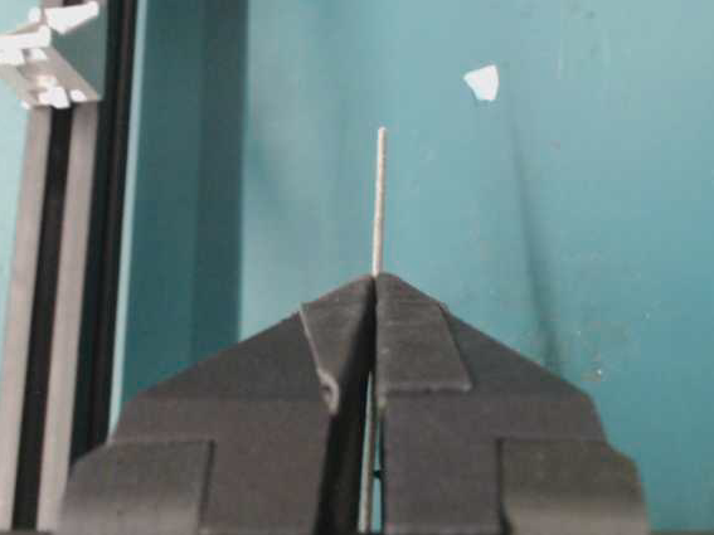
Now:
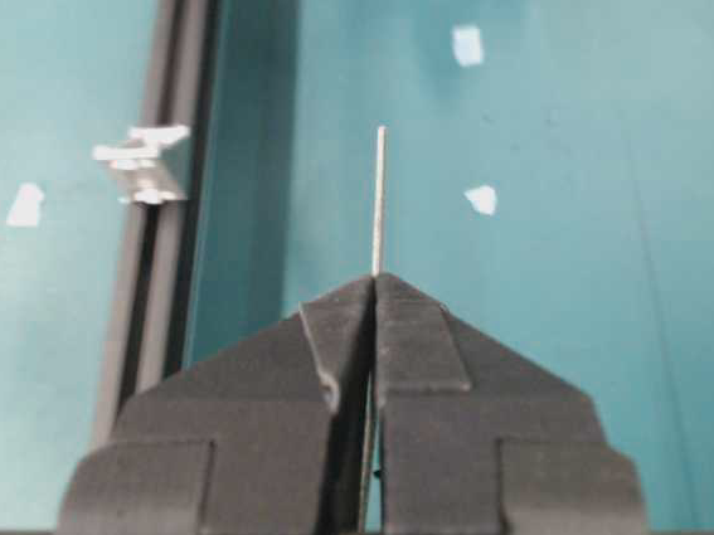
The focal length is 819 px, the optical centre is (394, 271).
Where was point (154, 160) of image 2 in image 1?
[47, 50]
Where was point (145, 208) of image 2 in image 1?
[51, 113]
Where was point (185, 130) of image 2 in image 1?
[97, 7]
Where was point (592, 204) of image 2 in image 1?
[624, 86]
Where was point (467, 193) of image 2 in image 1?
[467, 77]
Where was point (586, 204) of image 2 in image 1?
[616, 86]
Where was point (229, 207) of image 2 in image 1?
[170, 104]
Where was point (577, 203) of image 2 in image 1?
[605, 85]
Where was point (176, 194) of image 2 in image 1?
[87, 93]
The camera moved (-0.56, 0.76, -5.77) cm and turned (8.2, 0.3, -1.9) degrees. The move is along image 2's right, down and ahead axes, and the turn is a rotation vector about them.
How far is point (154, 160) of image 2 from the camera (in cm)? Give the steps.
Same point in image 1: (47, 50)
Lens distortion: small
Without the rotation = (47, 50) rotated by (-8.2, -0.3, 1.9) degrees = (57, 160)
Shift in x = 57 − 154 = -97 px
Pixels from centre = 57 − 394 = -337 px
Depth = (focal length × move right − pixels from centre × move ahead) ÷ shift = (819 × (-0.56) − (-337) × (-5.77)) ÷ (-97) = (-458.64 − 1944.49) ÷ (-97) = -2403.13 ÷ (-97) = 24.8 cm
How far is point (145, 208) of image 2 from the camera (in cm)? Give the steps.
Same point in image 1: (51, 113)
Lens distortion: small
Without the rotation = (51, 113) rotated by (-8.2, -0.3, 1.9) degrees = (56, 221)
Shift in x = 56 − 145 = -89 px
Pixels from centre = 56 − 394 = -338 px
Depth = (focal length × move right − pixels from centre × move ahead) ÷ shift = (819 × (-0.56) − (-338) × (-5.77)) ÷ (-89) = (-458.64 − 1950.26) ÷ (-89) = -2408.9 ÷ (-89) = 27.1 cm
